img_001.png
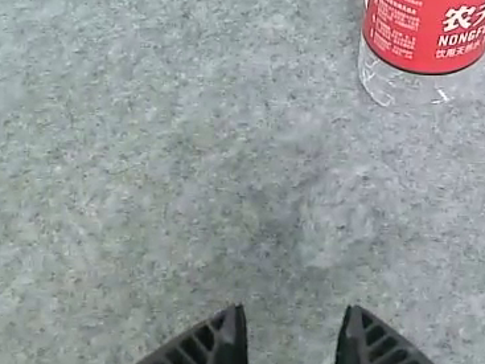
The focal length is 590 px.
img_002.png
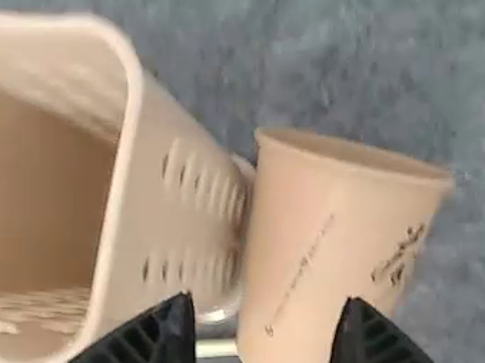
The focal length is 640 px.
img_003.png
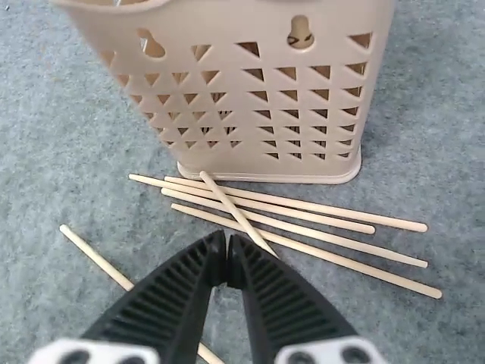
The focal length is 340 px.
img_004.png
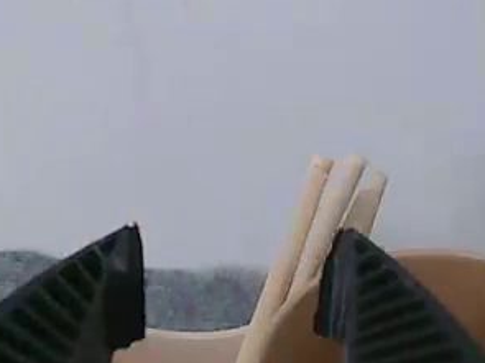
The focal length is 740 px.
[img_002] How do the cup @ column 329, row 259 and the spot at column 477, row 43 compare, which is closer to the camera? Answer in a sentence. The cup @ column 329, row 259 and the spot at column 477, row 43 differ in depth, and the closer of them is the cup @ column 329, row 259.
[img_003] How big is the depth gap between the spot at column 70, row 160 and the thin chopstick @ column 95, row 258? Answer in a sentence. From the camera, the spot at column 70, row 160 is more distant than the thin chopstick @ column 95, row 258 by 5.1 centimetres.
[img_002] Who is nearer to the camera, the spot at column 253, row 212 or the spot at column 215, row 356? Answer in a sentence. In the comparison between the spot at column 253, row 212 and the spot at column 215, row 356, the closer to the camera is the spot at column 253, row 212.
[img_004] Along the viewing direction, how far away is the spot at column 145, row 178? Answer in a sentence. The spot at column 145, row 178 has a depth from the camera of 45.1 centimetres.
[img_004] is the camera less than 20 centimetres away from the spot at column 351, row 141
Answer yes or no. no
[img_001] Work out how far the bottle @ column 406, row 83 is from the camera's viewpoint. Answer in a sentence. Seen from the camera, the bottle @ column 406, row 83 lies at a depth of 28.6 centimetres.
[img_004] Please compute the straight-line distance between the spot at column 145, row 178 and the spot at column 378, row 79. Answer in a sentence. Taking depth into account, the spot at column 145, row 178 and the spot at column 378, row 79 are 15.8 centimetres apart.
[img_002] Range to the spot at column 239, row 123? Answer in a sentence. The spot at column 239, row 123 sits 29.5 centimetres from the camera.
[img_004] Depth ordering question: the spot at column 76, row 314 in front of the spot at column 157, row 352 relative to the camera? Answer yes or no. yes
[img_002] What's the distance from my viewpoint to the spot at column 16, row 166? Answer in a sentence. The spot at column 16, row 166 sits 25.3 centimetres from the camera.
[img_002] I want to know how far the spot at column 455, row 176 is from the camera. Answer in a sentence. The spot at column 455, row 176 sits 27.0 centimetres from the camera.
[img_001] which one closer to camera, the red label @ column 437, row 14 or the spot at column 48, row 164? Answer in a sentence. Between the red label @ column 437, row 14 and the spot at column 48, row 164, the one more in the foreground is the red label @ column 437, row 14.
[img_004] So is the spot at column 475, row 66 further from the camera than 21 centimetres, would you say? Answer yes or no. yes
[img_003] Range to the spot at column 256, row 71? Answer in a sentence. In camera coordinates, the spot at column 256, row 71 has a depth of 15.9 centimetres.
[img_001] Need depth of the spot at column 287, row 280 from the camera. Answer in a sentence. From where the picture was taken, the spot at column 287, row 280 is about 26.8 centimetres away.
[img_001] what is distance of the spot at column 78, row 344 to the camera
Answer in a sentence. The spot at column 78, row 344 has a depth from the camera of 26.2 centimetres.
